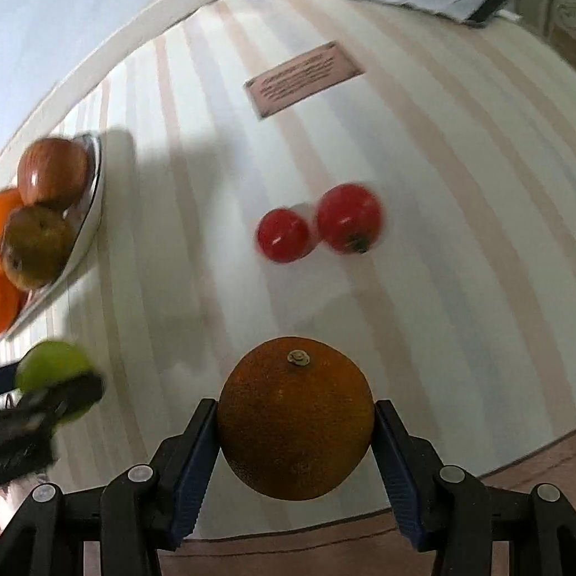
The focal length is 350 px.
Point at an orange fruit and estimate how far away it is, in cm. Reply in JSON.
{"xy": [295, 412], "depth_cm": 9.2}
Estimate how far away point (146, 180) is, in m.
0.220
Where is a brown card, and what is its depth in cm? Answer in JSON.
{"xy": [323, 67], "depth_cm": 18.3}
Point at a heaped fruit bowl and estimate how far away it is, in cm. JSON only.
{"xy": [88, 226], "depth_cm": 20.5}
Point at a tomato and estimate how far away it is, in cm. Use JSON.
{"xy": [348, 211], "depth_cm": 13.7}
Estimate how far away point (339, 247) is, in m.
0.147
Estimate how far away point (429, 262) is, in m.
0.145
